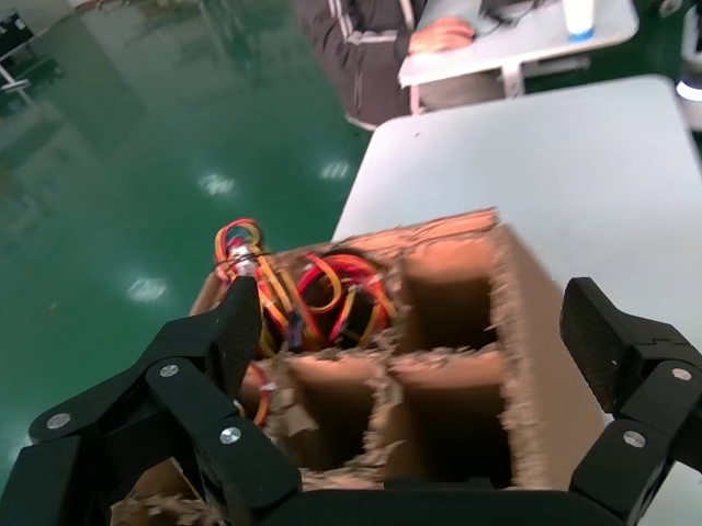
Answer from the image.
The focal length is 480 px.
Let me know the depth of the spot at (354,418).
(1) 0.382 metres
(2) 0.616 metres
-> (1)
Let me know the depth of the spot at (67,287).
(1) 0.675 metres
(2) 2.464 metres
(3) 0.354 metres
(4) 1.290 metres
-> (2)
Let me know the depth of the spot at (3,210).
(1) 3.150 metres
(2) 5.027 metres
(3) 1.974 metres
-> (1)
